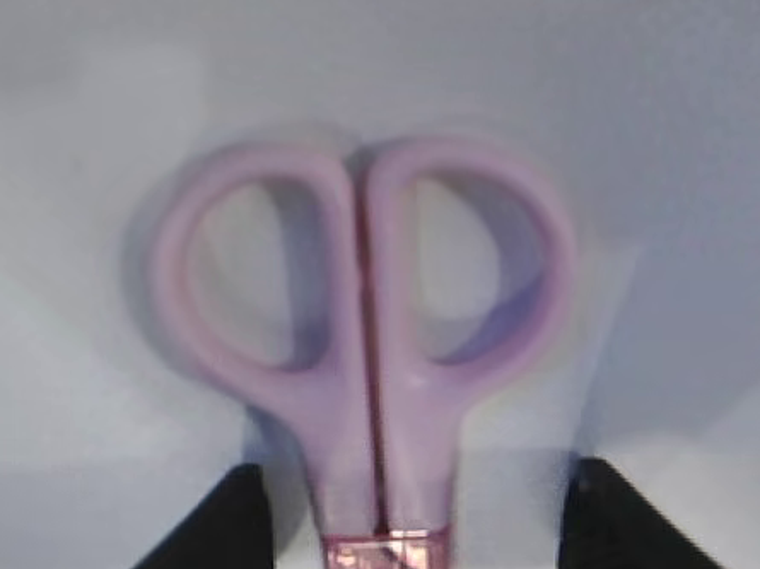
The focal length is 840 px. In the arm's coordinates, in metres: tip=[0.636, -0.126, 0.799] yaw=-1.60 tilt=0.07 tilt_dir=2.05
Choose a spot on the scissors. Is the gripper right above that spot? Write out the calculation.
Scissors: at (378, 368)
Spot straight below the gripper: (412, 485)
Offset right in the picture ≈ -0.004 m
Offset up in the picture ≈ 0.022 m
Picture right, in the arm's axes = (cos(yaw), sin(yaw)) = (cos(-1.60), sin(-1.60)) = (-0.029, -1.000)
Picture up, in the arm's axes = (-sin(yaw), cos(yaw)) = (1.000, -0.029)
Move = offset right × picture right + offset up × picture up = -0.004 × (-0.029, -1.000) + 0.022 × (1.000, -0.029) = (0.022, 0.003) m
Goal = tip + move = (0.636, -0.126) + (0.022, 0.003) = (0.658, -0.123) m
Length of the move = √(0.022² + 0.003²) = 0.022 m
Lined up (within 0.02 m)? 0.022 ≥ 0.02, so no
